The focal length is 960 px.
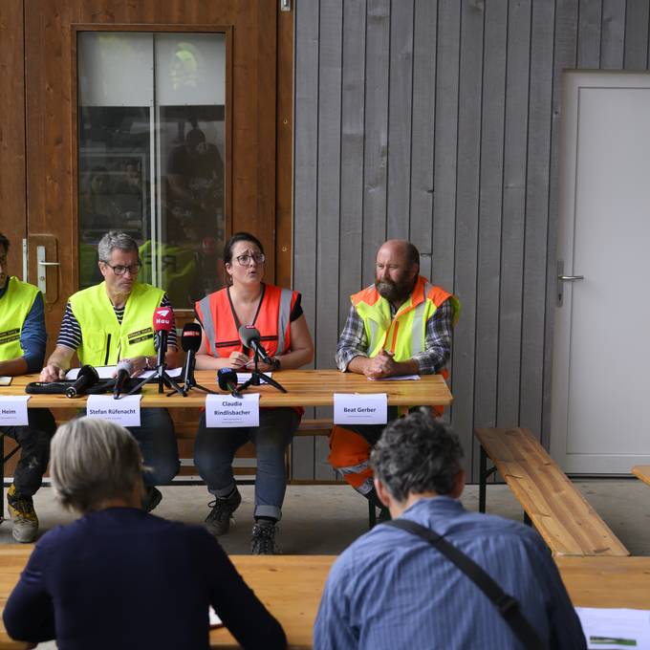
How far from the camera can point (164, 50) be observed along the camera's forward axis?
5141mm

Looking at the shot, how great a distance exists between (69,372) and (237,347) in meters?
0.75

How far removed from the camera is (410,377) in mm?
4047

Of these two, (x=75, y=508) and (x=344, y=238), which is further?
(x=344, y=238)

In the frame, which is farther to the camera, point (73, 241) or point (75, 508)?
point (73, 241)

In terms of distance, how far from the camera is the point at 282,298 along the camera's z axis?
4.38 metres

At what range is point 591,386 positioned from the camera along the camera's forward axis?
5406 mm

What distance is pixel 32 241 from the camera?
17.0 feet

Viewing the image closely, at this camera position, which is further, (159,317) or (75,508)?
(159,317)

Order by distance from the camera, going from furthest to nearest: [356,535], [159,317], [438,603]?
[356,535] > [159,317] > [438,603]

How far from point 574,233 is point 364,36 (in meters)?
1.57

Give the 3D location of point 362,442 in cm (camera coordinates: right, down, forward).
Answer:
(16, 51, 416)

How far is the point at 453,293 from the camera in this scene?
5.25m

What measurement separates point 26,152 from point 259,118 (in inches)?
49.4

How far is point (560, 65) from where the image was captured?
5125 millimetres

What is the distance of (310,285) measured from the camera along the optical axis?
205 inches

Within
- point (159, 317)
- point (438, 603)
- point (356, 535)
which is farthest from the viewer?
point (356, 535)

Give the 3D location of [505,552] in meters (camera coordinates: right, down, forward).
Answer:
(0.31, 0.39, 1.66)

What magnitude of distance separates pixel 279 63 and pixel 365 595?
12.9 feet

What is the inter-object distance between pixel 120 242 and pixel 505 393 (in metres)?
2.31

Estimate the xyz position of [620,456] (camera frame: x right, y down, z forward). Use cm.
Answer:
(167, 74, 544)

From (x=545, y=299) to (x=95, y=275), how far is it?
2.46 meters

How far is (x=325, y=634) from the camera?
1738 millimetres
